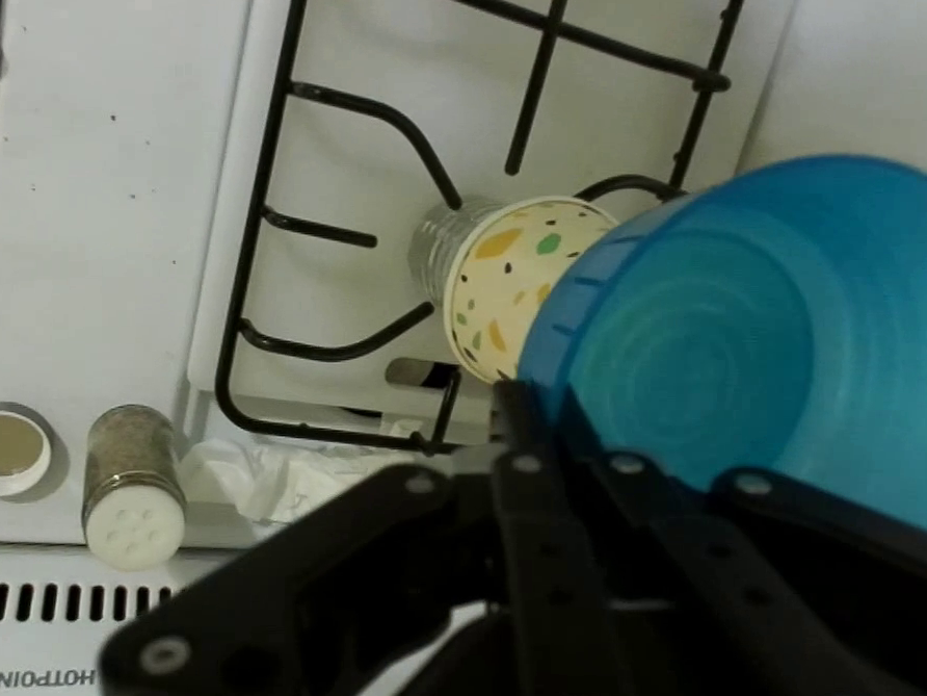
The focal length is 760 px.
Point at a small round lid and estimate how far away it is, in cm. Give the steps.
Location: (137, 516)
Opposite edges: (84, 527), (183, 527)
Size in pixels = 183 - 84 = 99 px
Actual size ~ 3.9 cm
Depth = focal length * actual size / size in pixels = 760 * 3.9 / 99 = 29.9 cm
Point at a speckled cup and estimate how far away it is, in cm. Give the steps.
Location: (515, 251)
Opposite edges: (452, 351), (557, 197)
Size in pixels = sqrt((557 - 452)**2 + (351 - 197)**2) = 186 px
Actual size ~ 7.5 cm
Depth = focal length * actual size / size in pixels = 760 * 7.5 / 186 = 30.6 cm
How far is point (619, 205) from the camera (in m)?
0.410
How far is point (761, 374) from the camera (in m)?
0.212
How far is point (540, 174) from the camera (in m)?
0.403
